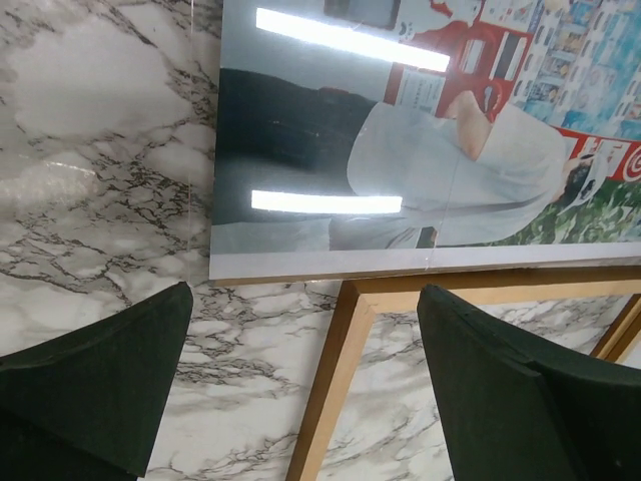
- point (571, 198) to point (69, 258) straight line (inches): 11
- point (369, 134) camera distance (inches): 7
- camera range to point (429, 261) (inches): 9
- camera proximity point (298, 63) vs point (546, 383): point (546, 383)
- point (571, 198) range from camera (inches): 10
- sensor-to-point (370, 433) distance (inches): 13
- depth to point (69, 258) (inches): 7
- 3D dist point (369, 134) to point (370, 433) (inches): 10
